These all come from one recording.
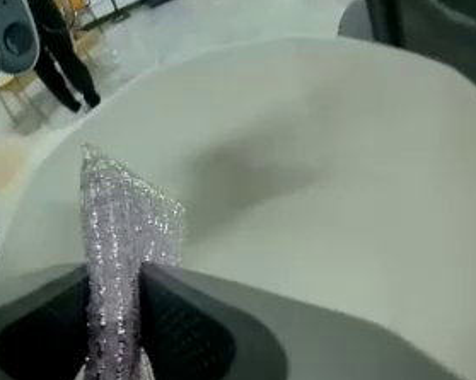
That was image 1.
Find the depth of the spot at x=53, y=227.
0.146 m
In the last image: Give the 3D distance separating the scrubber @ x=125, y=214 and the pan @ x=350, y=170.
0.177 m
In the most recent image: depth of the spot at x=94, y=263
0.090 m
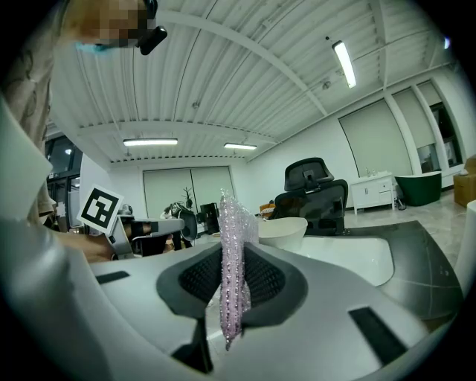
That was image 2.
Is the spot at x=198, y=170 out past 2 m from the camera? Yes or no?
yes
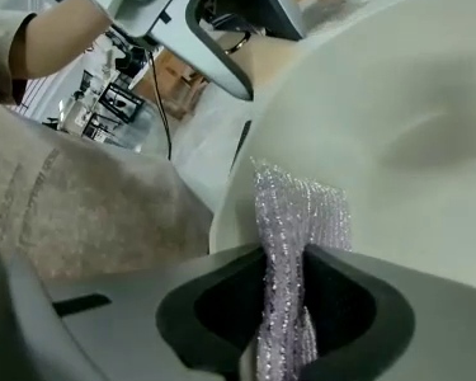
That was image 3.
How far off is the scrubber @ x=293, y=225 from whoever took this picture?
0.107 m
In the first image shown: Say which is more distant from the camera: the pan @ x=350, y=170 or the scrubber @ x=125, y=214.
the pan
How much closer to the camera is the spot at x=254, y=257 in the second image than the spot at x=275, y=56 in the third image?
0.042 m
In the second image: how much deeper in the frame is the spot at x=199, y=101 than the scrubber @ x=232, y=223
1.665 m
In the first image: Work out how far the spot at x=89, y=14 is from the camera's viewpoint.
2.335 m
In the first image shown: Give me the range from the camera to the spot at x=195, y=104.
0.202 m
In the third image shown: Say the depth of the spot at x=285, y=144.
0.124 m
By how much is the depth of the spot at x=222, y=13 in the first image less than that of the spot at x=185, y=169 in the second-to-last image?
1.830 m
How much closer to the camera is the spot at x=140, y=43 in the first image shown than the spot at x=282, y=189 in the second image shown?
2.090 m
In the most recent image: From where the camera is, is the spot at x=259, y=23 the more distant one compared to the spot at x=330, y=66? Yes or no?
yes
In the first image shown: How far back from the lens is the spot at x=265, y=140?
0.219 m
